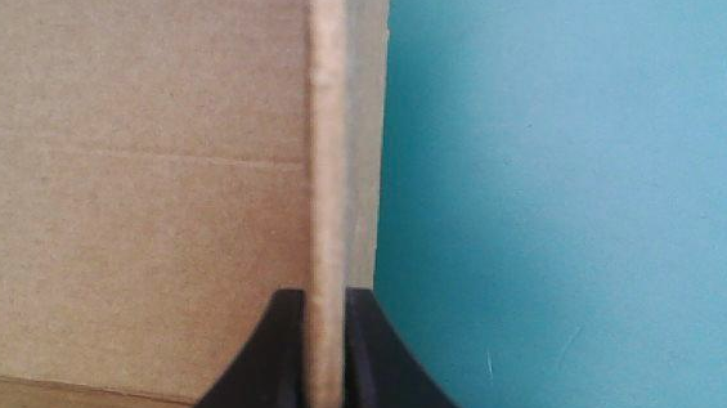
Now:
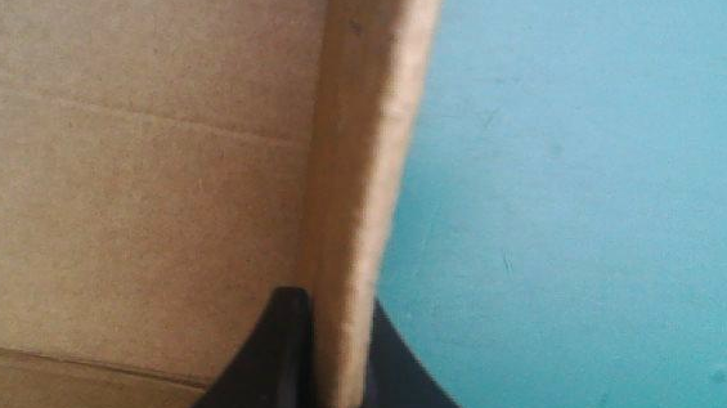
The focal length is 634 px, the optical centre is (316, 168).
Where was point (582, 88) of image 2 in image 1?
[559, 237]
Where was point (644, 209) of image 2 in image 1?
[600, 343]
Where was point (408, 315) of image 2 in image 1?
hidden
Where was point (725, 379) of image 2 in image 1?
out of view
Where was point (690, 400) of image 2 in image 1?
out of view
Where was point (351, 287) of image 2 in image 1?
moved
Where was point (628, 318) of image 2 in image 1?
out of view
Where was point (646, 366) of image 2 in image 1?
out of view
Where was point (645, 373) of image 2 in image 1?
out of view
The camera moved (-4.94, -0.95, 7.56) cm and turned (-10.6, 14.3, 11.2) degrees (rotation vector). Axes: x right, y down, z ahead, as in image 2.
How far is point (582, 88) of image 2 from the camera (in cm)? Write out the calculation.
In image 1: (559, 237)
Lens distortion: small
With the camera's turn undone = (559, 237) rotated by (10.6, -14.3, -11.2) degrees = (388, 88)
Disparity in x = 388 - 582 = -194 px
Pixels from centre = 388 - 316 = 72 px
Depth = (focal length × move right - pixels from centre × move ahead) / disparity = (634 × (-4.94) - 72 × 7.56) / (-194) = (-3131.96 - 544.32) / (-194) = -3676.28 / (-194) = 18.9 cm
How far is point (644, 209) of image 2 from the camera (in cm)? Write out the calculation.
In image 1: (600, 343)
Lens distortion: small
With the camera's turn undone = (600, 343) rotated by (10.6, -14.3, -11.2) degrees = (436, 176)
Disparity in x = 436 - 644 = -208 px
Pixels from centre = 436 - 316 = 120 px
Depth = (focal length × move right - pixels from centre × move ahead) / disparity = (634 × (-4.94) - 120 × 7.56) / (-208) = (-3131.96 - 907.2) / (-208) = -4039.16 / (-208) = 19.4 cm
